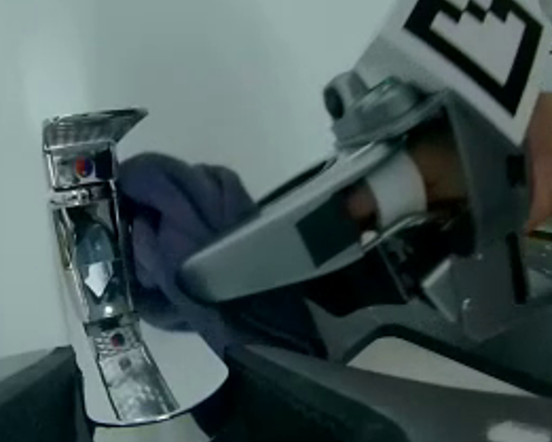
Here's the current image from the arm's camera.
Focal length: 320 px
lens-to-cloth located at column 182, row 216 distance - 13.9 centimeters
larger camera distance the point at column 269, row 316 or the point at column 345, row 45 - the point at column 345, row 45
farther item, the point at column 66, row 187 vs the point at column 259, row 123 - the point at column 259, row 123
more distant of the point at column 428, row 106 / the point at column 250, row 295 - the point at column 250, row 295
